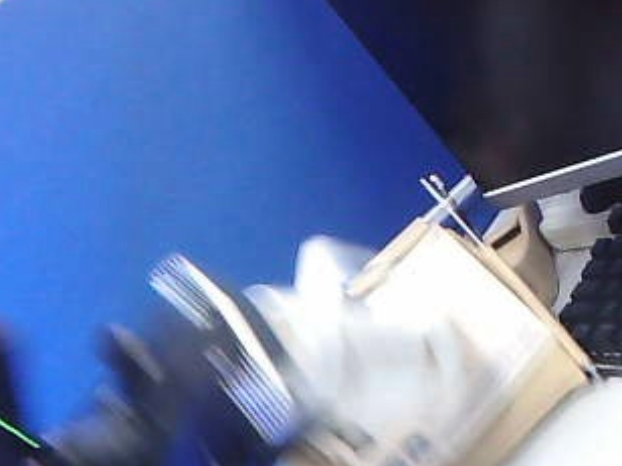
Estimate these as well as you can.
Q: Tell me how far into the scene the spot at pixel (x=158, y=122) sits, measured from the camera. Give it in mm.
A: 749
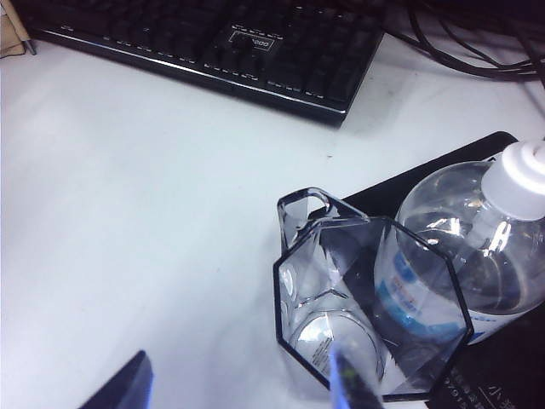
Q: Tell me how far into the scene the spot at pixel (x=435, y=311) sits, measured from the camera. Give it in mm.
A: 203
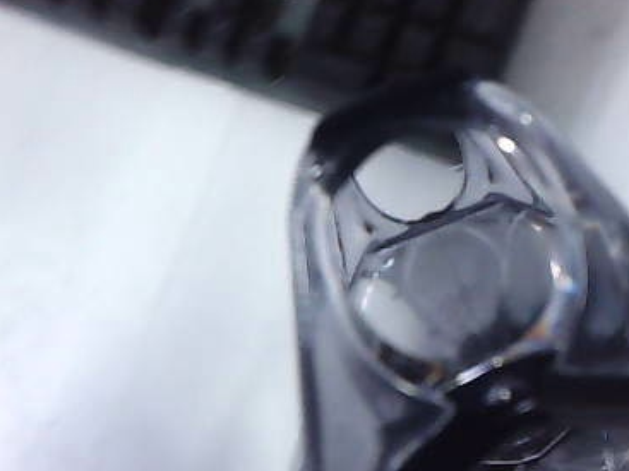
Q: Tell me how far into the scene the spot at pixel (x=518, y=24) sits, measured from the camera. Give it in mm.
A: 287
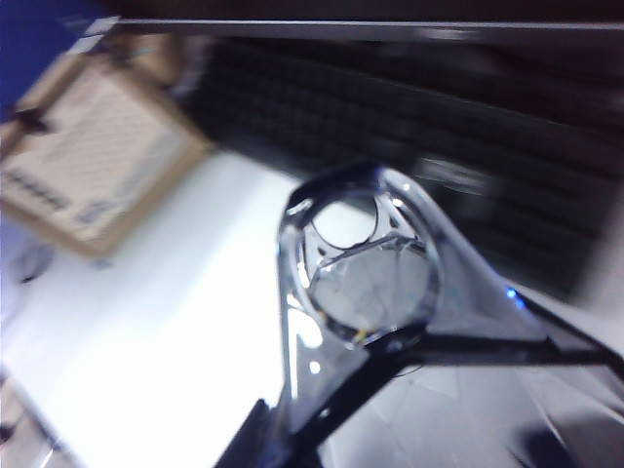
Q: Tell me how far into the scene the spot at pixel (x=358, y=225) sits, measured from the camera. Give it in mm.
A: 395
